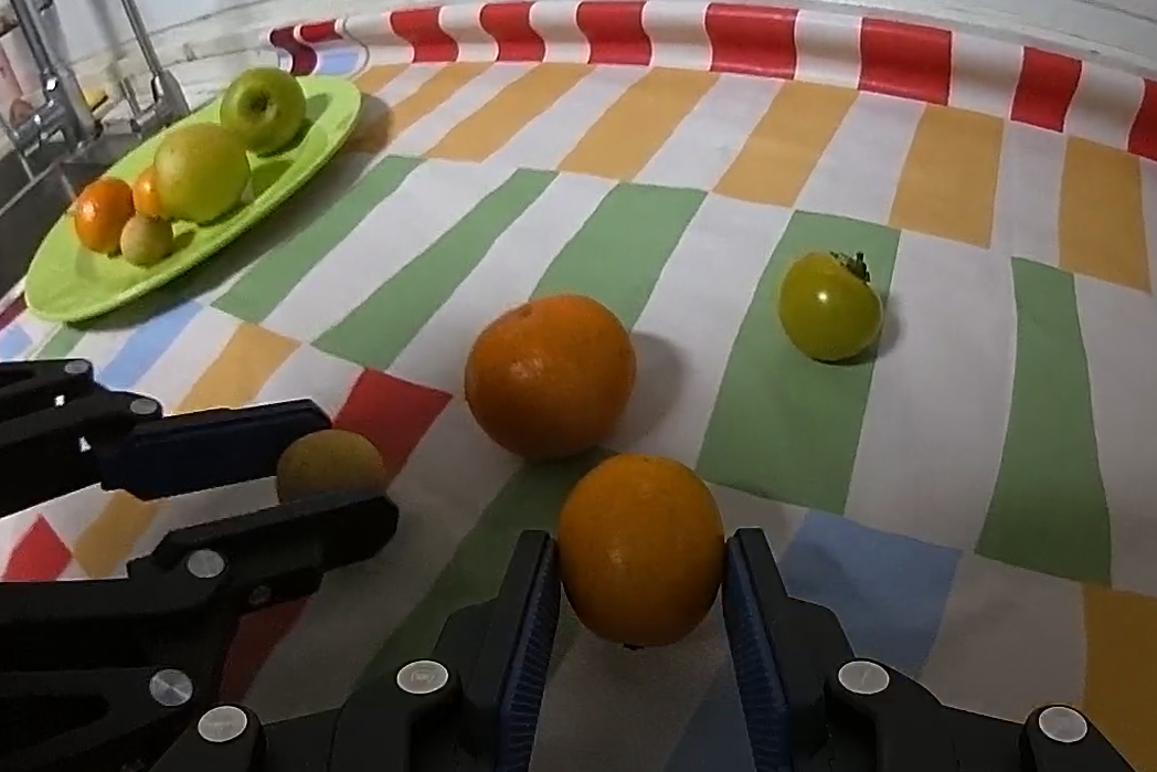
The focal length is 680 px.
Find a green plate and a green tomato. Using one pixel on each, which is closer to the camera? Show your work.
Green plate: at (69, 286), depth ≈ 25.5 cm
Green tomato: at (829, 310), depth ≈ 16.9 cm
Comparison: 16.9 < 25.5
Answer: green tomato
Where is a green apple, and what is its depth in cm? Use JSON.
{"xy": [265, 102], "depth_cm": 30.1}
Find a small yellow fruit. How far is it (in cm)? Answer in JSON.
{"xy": [332, 461], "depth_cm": 14.1}
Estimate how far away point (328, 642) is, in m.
0.140
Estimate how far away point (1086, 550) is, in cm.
13.3
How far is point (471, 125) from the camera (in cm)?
31.4
